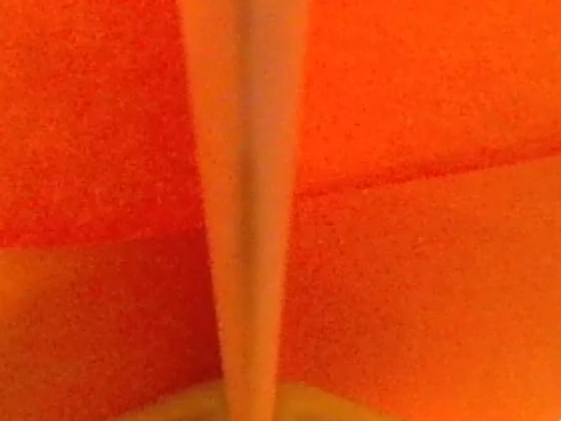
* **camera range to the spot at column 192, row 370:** 10 centimeters
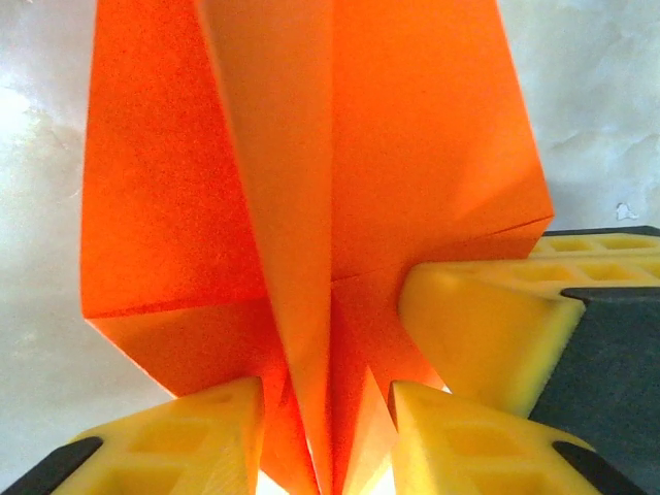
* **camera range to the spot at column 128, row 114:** 7 centimeters
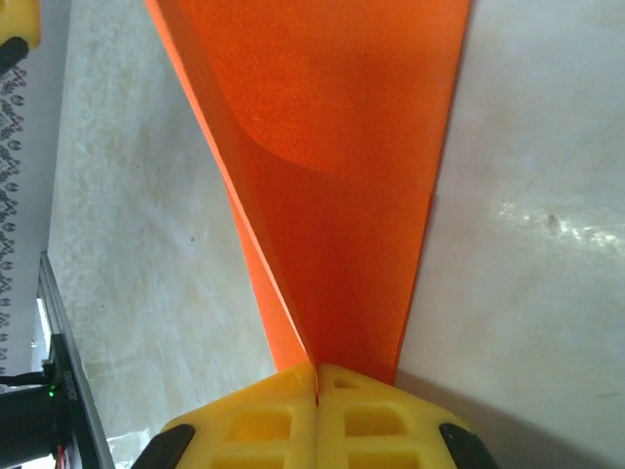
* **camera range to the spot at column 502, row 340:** 7 centimeters
